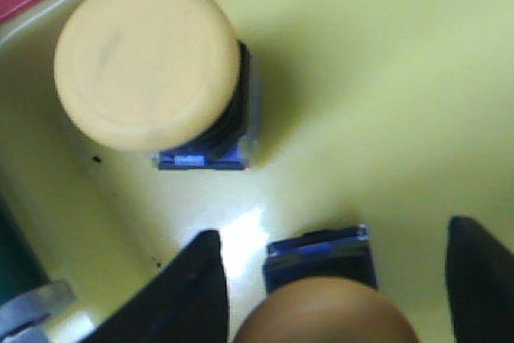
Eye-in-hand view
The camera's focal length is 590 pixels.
To slide the yellow button near column 146, row 55 away from the centre of the photo, which side of it should I push, left or right?
[a] right
[b] left
a
If every pixel's y were replaced by height minus y, which side would the yellow button near column 146, row 55 land on, right or left?
[a] right
[b] left
b
